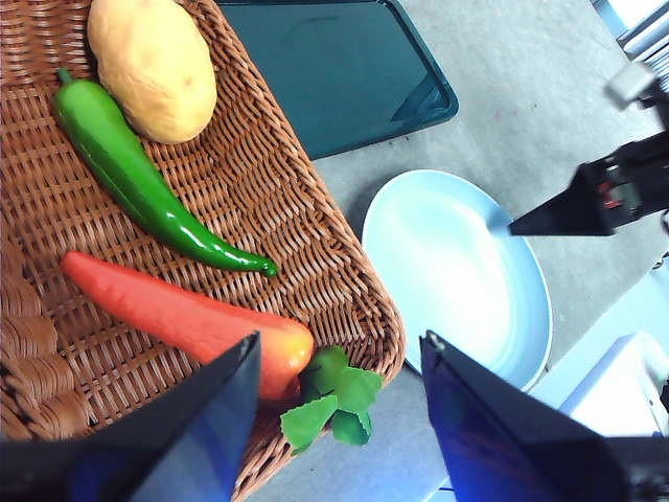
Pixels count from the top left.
From the viewpoint of someone looking back toward the camera, is the carrot on their right or left?
right
If I add a logo on one half, which half makes it overlap the part of the basket at (77, 370), left or right?
left
Does the right side of the frame lie nearer to the basket at (77, 370) than the left side does?
no
Scanning the image from right to left, would you reach the carrot after or before the gripper?
after
Would a gripper entering from the left border of the photo reach the blue plate at (463, 279) sooner than one entering from the right border?
no
